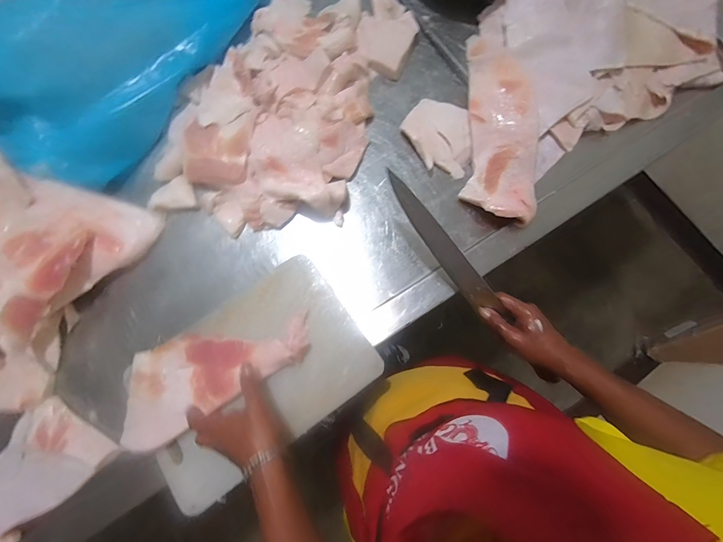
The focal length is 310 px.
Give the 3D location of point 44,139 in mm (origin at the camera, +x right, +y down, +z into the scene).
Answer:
(-497, -206, 483)

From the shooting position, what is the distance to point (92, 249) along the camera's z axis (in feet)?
1.612

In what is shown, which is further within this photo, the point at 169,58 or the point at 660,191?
the point at 660,191

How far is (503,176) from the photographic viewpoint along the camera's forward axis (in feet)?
1.789

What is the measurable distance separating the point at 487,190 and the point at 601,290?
4.024 ft

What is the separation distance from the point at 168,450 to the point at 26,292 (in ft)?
0.996

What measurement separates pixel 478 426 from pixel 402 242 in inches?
12.18

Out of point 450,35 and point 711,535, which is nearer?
point 711,535

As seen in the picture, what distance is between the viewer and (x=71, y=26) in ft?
1.515

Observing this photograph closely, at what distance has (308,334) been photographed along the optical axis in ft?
1.590

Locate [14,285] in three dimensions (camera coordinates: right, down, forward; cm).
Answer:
(-51.7, 2.2, 45.8)

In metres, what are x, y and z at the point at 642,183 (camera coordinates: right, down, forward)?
(1.185, -0.370, 1.303)

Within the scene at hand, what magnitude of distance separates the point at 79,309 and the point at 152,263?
130 millimetres

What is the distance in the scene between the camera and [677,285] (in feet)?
4.344

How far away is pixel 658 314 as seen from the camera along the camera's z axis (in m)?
1.335

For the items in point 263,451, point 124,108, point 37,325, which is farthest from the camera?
point 124,108

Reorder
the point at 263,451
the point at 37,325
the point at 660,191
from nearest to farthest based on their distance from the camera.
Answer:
the point at 263,451 → the point at 37,325 → the point at 660,191

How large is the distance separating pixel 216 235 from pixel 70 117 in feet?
0.930

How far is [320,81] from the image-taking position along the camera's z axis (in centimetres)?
55.3

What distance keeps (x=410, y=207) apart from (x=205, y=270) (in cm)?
35.9

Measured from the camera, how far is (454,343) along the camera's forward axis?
126.7 cm

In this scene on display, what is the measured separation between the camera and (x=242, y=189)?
53.3 centimetres

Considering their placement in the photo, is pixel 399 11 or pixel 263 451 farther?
pixel 399 11
